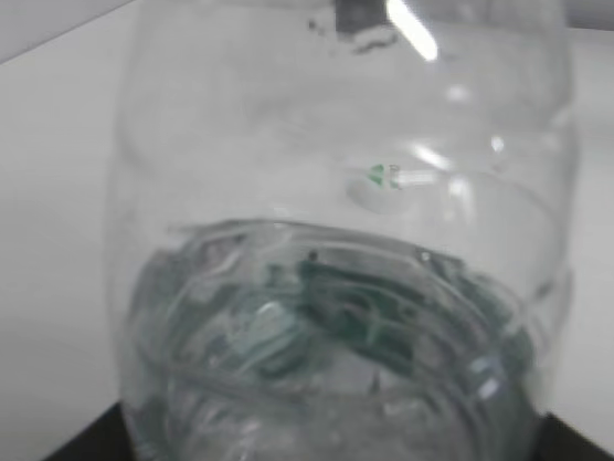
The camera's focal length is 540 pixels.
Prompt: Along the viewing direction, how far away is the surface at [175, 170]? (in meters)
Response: about 0.322 meters

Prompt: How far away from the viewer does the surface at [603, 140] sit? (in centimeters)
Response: about 36.0 centimeters

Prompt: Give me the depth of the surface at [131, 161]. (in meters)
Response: about 0.327 meters

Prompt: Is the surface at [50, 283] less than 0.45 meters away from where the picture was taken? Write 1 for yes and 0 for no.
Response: 1

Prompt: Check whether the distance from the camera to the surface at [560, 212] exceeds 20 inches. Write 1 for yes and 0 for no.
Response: 0

